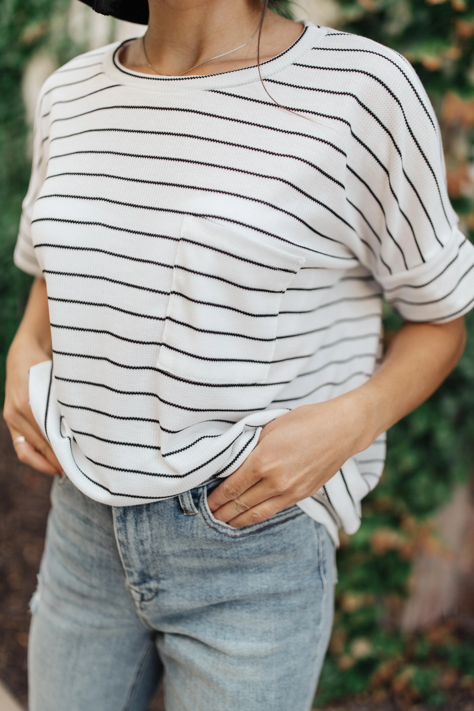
Of the two objects, the chest pocket at (223, 306) and the round neckline, the larger is the round neckline.
The true width of the chest pocket at (223, 306) is 11cm.
